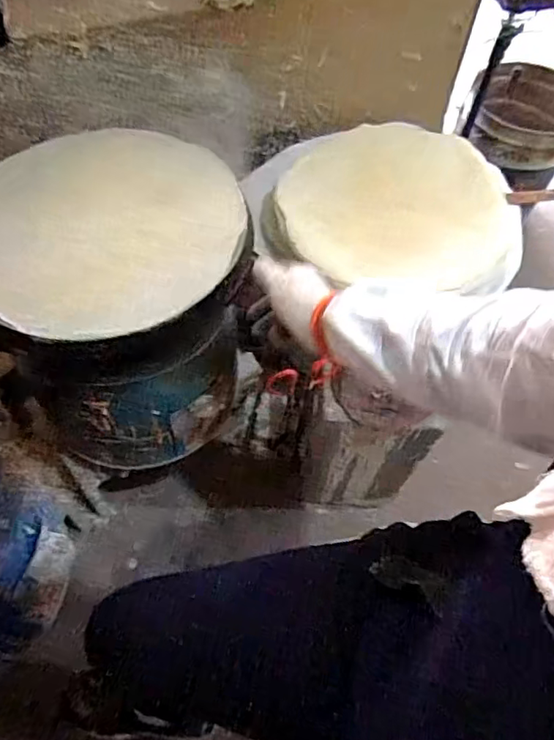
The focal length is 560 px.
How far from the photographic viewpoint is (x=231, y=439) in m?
1.281

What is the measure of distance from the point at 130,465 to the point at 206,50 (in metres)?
0.725

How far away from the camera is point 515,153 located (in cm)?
140.9

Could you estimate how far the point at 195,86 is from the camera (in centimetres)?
99.2

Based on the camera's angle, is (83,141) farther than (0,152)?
No

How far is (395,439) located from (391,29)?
738 millimetres

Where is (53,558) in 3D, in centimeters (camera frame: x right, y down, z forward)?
(-30.4, 25.5, 73.9)

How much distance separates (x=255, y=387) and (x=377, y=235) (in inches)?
15.18

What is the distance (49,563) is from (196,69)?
835mm

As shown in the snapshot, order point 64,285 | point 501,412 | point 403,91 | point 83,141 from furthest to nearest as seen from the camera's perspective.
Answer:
point 403,91, point 83,141, point 64,285, point 501,412

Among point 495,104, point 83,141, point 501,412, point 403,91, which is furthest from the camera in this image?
point 495,104

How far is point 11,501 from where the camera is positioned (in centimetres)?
65.6

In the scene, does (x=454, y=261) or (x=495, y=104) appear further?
(x=495, y=104)

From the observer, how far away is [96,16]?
83.2cm

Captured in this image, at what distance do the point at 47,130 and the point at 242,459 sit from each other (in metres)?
0.748

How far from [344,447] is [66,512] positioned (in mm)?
518

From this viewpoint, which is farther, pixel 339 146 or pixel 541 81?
pixel 541 81

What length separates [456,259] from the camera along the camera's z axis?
0.925m

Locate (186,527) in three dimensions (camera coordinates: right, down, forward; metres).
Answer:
(-0.198, 0.335, 1.189)

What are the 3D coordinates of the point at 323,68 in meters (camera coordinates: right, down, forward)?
(0.083, -0.566, 1.049)

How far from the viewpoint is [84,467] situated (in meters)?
1.031

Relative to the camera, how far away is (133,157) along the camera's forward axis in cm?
76.6

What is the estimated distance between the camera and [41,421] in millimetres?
1056
